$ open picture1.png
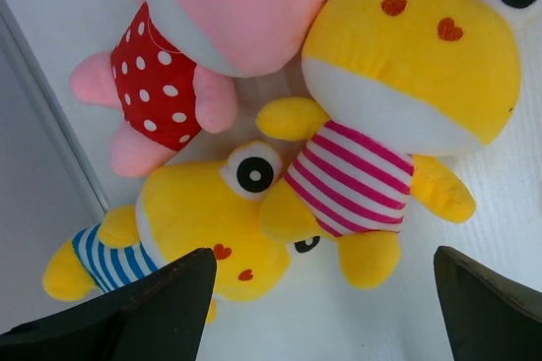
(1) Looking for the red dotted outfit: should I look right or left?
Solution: Left.
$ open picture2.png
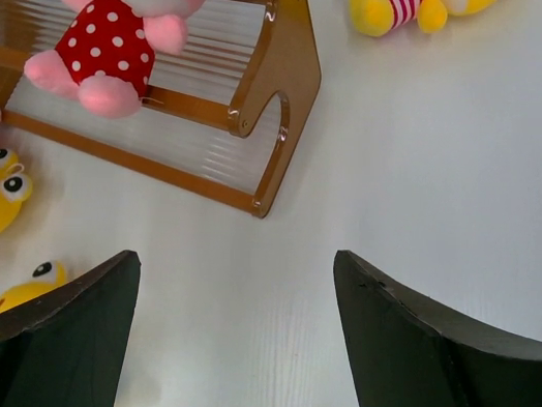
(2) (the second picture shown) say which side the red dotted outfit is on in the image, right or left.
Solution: Left.
